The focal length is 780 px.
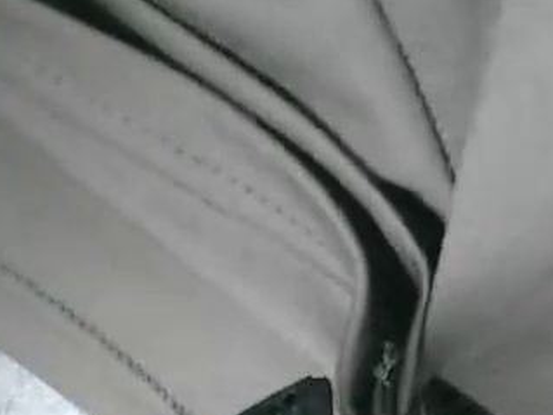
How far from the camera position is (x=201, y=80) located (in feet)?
0.39

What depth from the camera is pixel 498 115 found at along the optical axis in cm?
10.7

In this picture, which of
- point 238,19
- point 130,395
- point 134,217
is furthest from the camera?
point 130,395

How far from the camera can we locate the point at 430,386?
12.4cm

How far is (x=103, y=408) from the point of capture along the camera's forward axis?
0.16 meters

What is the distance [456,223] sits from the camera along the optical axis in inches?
4.52

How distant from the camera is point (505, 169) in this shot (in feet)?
0.36

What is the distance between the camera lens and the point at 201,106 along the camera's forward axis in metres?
0.12

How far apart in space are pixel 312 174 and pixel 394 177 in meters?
0.01

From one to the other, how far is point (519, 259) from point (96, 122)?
0.07 metres

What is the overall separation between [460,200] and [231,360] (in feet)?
0.19

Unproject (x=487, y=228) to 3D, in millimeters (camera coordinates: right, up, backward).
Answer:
(32, -3, -114)

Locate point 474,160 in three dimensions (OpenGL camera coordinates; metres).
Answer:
(0.028, 0.007, -0.111)

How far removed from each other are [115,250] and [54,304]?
1.8 centimetres

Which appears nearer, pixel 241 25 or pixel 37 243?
pixel 241 25

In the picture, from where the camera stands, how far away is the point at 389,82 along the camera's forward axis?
10.9cm

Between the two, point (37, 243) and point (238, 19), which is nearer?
point (238, 19)

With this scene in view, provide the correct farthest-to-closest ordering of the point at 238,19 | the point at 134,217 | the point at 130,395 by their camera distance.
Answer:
1. the point at 130,395
2. the point at 134,217
3. the point at 238,19

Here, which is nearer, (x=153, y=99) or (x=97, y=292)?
(x=153, y=99)

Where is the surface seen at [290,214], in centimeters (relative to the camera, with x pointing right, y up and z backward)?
(0.2, -0.1, -12.2)

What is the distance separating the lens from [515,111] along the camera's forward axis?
10.6 cm

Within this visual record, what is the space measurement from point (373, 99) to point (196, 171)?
3.0cm
